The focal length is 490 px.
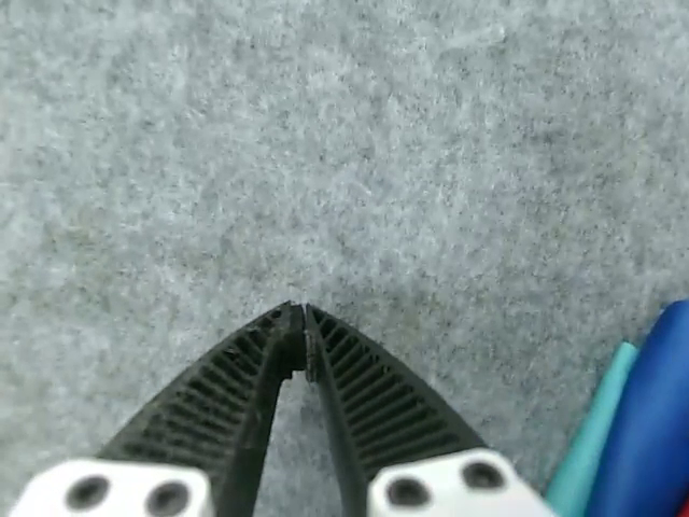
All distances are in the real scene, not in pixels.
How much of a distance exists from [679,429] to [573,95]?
0.328 ft

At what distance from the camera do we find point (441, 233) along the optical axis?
14.6 centimetres

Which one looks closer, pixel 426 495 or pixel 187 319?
pixel 426 495

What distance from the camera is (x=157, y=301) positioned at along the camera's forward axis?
5.34 inches

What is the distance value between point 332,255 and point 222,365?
49mm

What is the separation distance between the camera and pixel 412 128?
14.7 cm

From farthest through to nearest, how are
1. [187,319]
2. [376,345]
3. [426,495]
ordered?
[187,319]
[376,345]
[426,495]

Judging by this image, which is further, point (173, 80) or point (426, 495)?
point (173, 80)

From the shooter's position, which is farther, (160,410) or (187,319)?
(187,319)

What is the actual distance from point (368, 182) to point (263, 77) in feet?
0.143

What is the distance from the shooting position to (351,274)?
5.58 inches

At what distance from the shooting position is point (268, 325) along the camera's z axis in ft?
0.392

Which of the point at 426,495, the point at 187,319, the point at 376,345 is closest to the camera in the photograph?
the point at 426,495

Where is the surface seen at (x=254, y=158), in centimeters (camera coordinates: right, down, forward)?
(-2.4, -2.7, 14.1)

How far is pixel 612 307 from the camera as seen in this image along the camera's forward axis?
0.490 ft

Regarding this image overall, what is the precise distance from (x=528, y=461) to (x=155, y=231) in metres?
0.126

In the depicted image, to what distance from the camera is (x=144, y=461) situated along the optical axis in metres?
0.081

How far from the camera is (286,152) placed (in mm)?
142

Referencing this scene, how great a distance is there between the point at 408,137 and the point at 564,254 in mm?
59

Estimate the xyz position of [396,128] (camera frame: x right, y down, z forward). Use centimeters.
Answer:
(1.7, -3.7, 14.6)

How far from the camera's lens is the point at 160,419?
89mm

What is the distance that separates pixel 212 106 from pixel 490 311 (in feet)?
0.331

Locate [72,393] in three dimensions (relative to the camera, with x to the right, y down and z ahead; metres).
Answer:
(-0.071, 0.038, 0.132)
